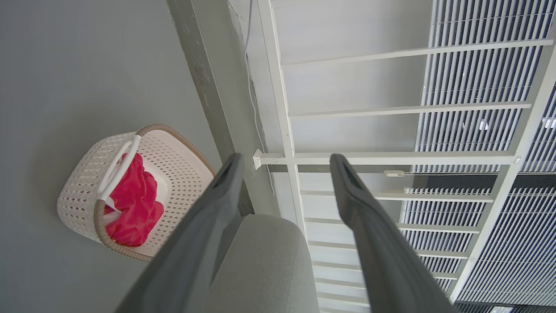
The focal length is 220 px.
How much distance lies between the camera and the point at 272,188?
47.82 inches

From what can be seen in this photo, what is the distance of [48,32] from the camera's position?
0.33 meters

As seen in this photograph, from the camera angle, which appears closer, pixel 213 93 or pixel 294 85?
pixel 213 93

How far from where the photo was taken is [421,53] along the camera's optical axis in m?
0.62

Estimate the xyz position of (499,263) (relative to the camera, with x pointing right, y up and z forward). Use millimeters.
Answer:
(1139, -553, 1073)

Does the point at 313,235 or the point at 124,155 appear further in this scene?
the point at 313,235

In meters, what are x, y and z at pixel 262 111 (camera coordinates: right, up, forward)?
(-0.075, 0.229, 1.093)

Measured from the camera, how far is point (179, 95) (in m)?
0.64

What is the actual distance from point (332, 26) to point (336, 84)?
0.23 m

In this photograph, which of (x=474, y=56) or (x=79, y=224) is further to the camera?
(x=474, y=56)

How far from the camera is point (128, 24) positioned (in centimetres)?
47.4

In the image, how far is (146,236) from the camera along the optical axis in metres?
0.42

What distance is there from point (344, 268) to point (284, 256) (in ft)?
2.65

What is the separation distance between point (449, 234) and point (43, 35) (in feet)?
4.88

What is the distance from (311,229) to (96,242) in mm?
980

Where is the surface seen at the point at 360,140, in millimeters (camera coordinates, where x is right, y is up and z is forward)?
(409, 82, 1077)

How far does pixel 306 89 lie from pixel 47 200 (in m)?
0.92

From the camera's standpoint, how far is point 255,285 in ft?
1.93

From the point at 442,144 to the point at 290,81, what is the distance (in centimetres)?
66.4

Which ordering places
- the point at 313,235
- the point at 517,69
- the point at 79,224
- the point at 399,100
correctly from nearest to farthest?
the point at 79,224
the point at 517,69
the point at 399,100
the point at 313,235

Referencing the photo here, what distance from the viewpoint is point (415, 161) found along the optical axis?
0.82 m

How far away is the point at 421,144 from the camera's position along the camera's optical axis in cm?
82.4

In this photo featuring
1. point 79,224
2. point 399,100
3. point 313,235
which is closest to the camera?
point 79,224
